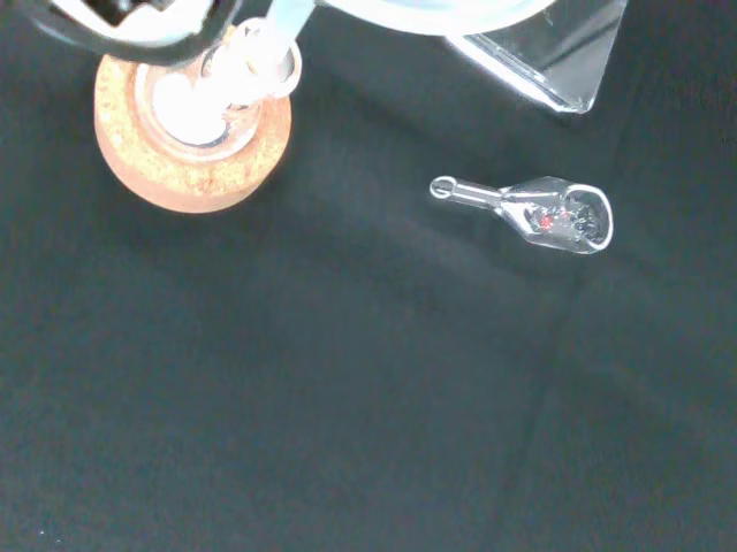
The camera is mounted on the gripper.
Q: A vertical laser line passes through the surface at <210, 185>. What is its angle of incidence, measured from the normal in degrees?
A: roughly 6°
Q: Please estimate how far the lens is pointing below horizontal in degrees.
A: roughly 66°
